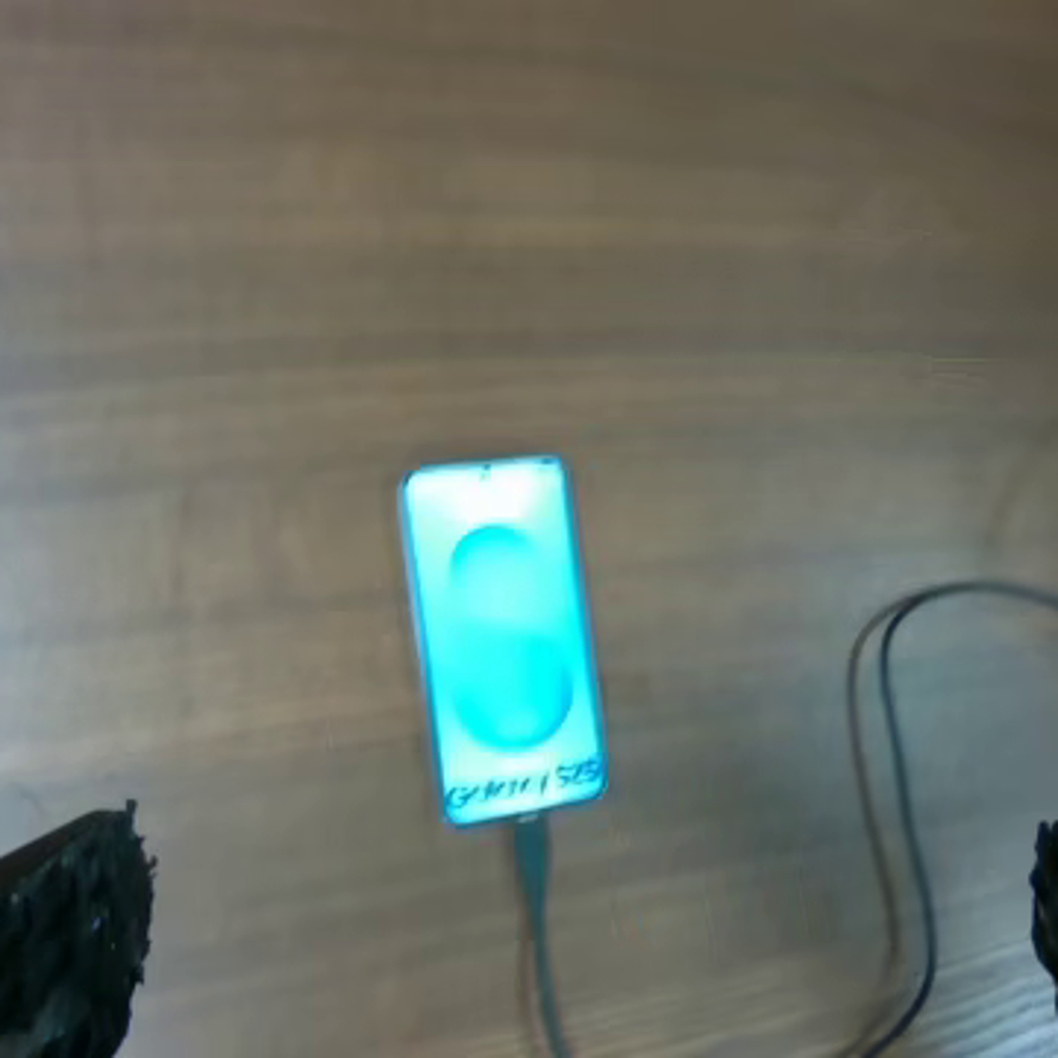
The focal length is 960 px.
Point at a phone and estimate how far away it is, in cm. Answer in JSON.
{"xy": [495, 556], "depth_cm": 39.9}
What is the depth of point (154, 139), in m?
0.38
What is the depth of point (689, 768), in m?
0.42
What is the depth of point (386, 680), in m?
0.39
